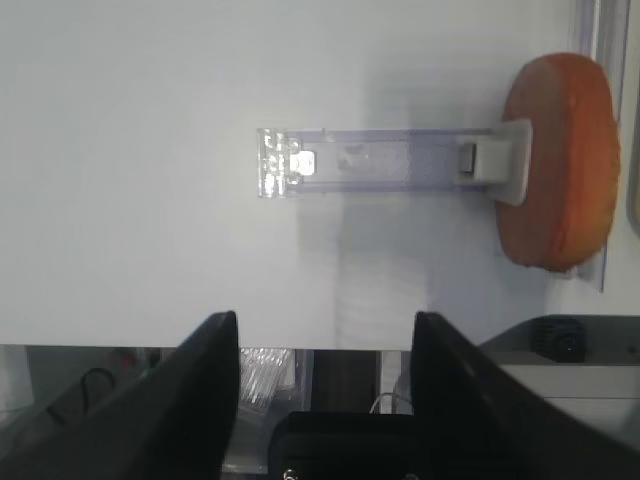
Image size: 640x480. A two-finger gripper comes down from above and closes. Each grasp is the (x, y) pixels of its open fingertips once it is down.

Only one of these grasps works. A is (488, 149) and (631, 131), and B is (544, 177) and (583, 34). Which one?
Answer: A

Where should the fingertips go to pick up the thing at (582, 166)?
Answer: [[500, 73], [630, 165]]

